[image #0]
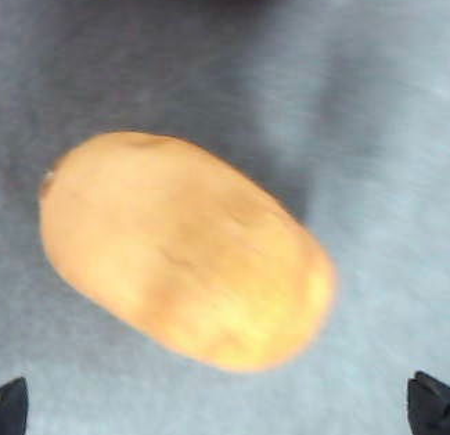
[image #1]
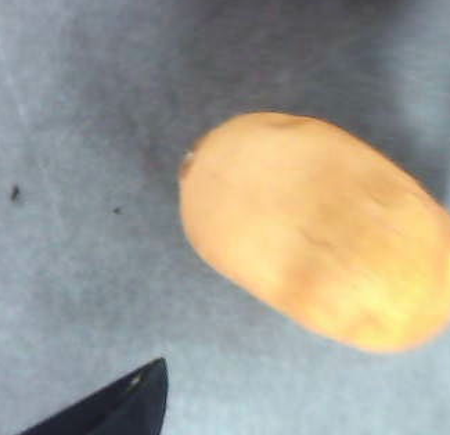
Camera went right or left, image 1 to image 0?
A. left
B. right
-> B
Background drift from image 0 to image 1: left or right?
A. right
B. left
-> A
